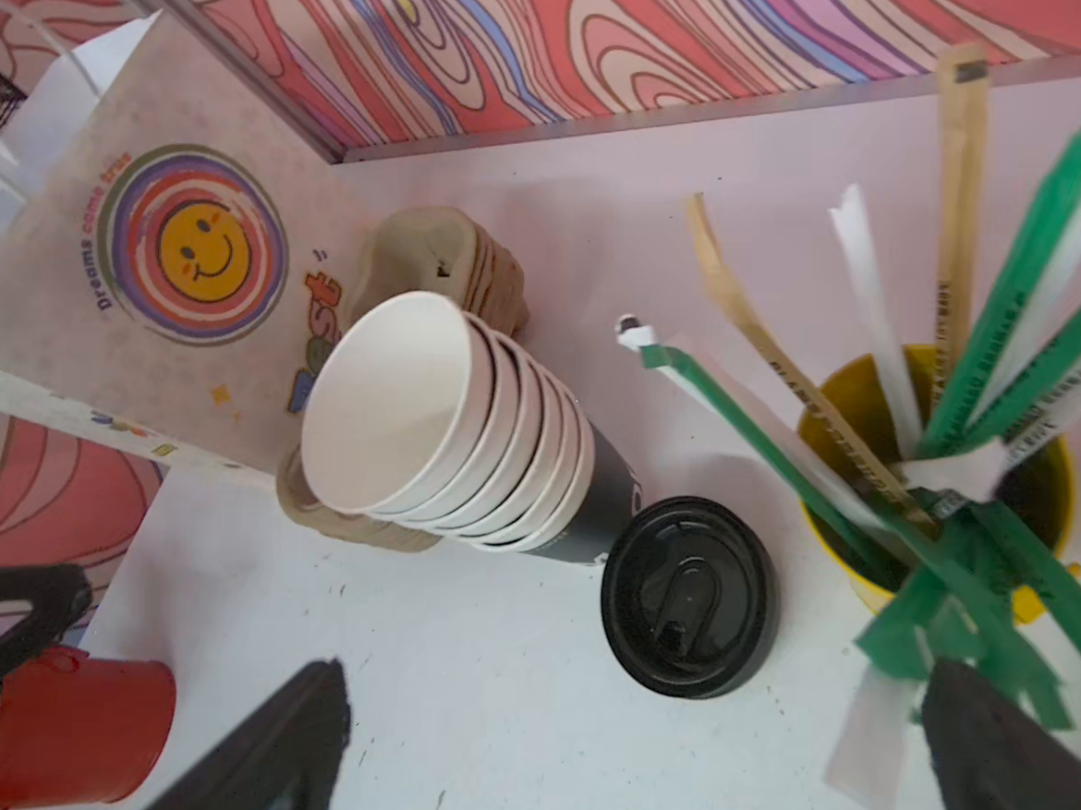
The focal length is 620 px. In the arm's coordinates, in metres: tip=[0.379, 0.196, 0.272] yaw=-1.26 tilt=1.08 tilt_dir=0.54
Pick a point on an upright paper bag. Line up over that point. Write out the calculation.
Upright paper bag: pixel (161, 251)
Spot straight below the gripper: (850, 748)
Offset right in the picture ≈ -0.332 m
Offset up in the picture ≈ 0.234 m
Picture right, in the arm's axes = (cos(yaw), sin(yaw)) = (cos(-1.26), sin(-1.26)) = (0.306, -0.952)
Picture up, in the arm's axes = (-sin(yaw), cos(yaw)) = (0.952, 0.306)
Move = offset right × picture right + offset up × picture up = -0.332 × (0.306, -0.952) + 0.234 × (0.952, 0.306) = (0.121, 0.388) m
Goal = tip + move = (0.379, 0.196) + (0.121, 0.388) = (0.500, 0.584) m
Distance to move = √(0.121² + 0.388²) = 0.406 m
Lined up before the move (within 0.02 m)? 0.406 ≥ 0.02, so no
